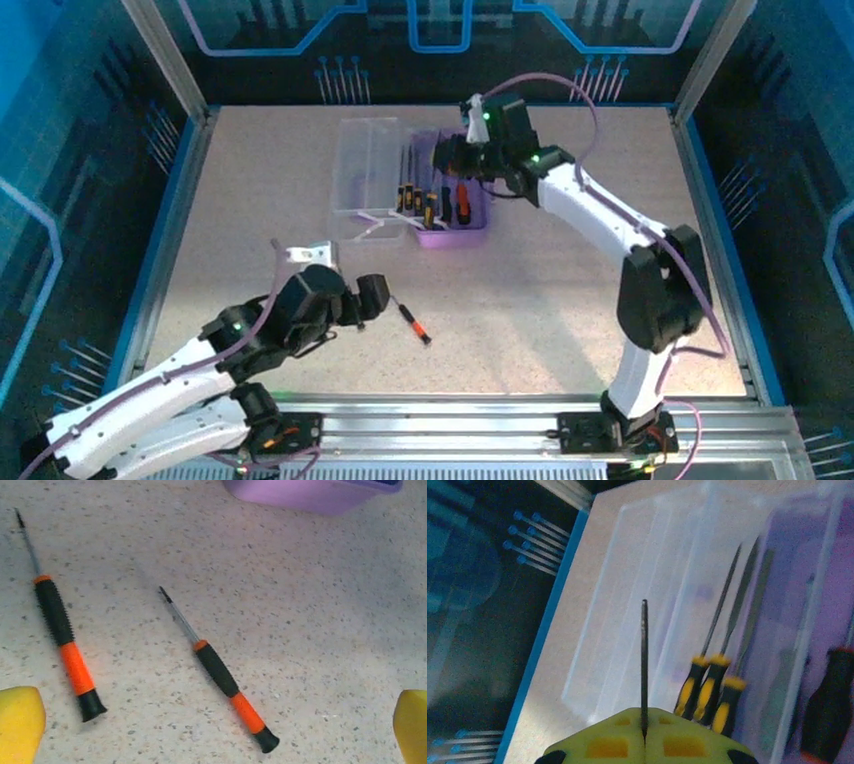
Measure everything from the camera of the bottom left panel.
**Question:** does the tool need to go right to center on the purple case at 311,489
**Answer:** Yes

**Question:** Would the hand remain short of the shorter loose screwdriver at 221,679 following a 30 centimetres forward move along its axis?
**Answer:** No

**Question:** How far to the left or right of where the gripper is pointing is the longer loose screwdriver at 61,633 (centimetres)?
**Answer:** Left: 9.7 centimetres

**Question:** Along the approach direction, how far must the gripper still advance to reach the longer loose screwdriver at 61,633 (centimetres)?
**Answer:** Approx. 10.9 centimetres

